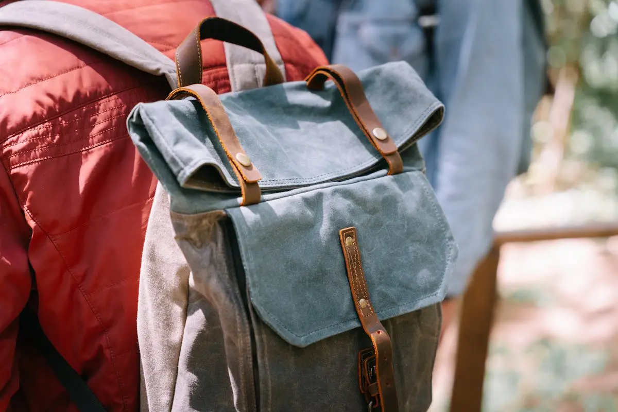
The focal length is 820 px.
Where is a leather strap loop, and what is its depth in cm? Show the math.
Location: (226, 139)
Edges: (194, 85), (259, 199)
Apparent span = sqrt((259 - 194)^2 + (199 - 85)^2) = 131 px
True span: about 12.5 cm
Distance from the camera = focal length * true span / apparent span = 820 * 12.5 / 131 = 78.2 cm
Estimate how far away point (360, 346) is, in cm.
82.6
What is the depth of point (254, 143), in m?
0.811
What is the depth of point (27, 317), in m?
0.823
